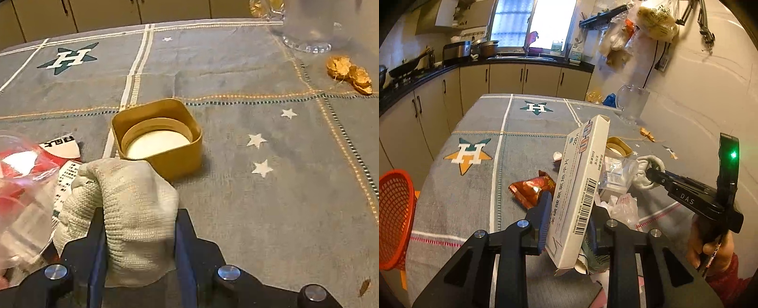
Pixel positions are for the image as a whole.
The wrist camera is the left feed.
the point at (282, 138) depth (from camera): 9.5 inches.
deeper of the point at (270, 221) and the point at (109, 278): The point at (270, 221).
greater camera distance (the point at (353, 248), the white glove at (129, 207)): The point at (353, 248).
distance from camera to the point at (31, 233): 5.6 inches.
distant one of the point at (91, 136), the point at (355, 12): The point at (355, 12).
